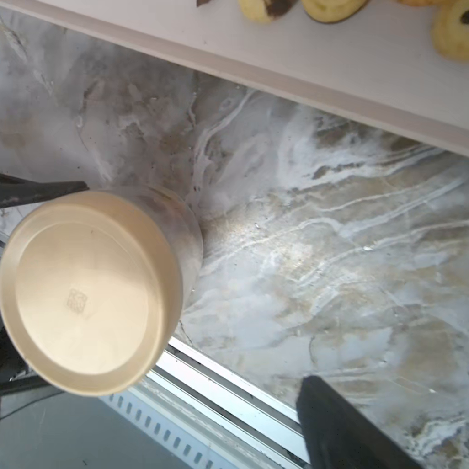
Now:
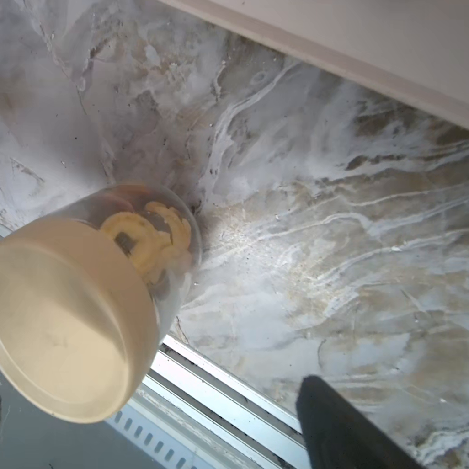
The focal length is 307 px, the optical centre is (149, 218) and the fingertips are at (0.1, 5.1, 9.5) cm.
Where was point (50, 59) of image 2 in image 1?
[51, 102]
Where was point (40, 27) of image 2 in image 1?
[41, 76]
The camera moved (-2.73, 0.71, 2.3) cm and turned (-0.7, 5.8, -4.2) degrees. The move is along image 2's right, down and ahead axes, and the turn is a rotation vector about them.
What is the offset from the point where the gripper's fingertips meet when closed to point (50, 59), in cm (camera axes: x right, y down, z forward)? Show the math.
Match in image 1: (51, 102)
Lens distortion: small
Corrected for the turn = (51, 102) rotated by (0.7, -5.8, 4.2) degrees = (24, 85)
Disparity in x = 24 − 50 = -26 px
Pixels from centre = 24 − 149 = -125 px
Depth = (focal length × move right − pixels from centre × move ahead) ÷ disparity = (307 × (-2.73) − (-125) × 2.3) ÷ (-26) = (-838.11 − (-287.5)) ÷ (-26) = -550.61 ÷ (-26) = 21.2 cm
Right of the camera ≈ -6.9 cm
Down from the camera ≈ -10.3 cm
Offset = (right, down, depth) − fingertips = (-6.9, -10.3, 21.2) − (0.1, 5.1, 9.5) = (-7.0, -15.4, 11.7) cm
Between the fingers? no
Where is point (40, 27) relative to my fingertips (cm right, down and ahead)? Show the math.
Match in image 1: (41, 76)
Lens distortion: small
Corrected for the turn = (41, 76) rotated by (0.7, -5.8, 4.2) degrees = (15, 56)
Disparity in y = 56 − 27 = 29 px
Pixels from centre = 56 − 218 = -162 px
Depth = (focal length × move down − pixels from centre × move ahead) ÷ disparity = (307 × 0.71 − (-162) × 2.3) ÷ 29 = (217.97 − (-372.6)) ÷ 29 = 590.57 ÷ 29 = 20.4 cm
Right of the camera ≈ -7.2 cm
Down from the camera ≈ -11.9 cm
Offset = (right, down, depth) − fingertips = (-7.2, -11.9, 20.4) − (0.1, 5.1, 9.5) = (-7.3, -17.0, 10.9) cm
Between the fingers? no
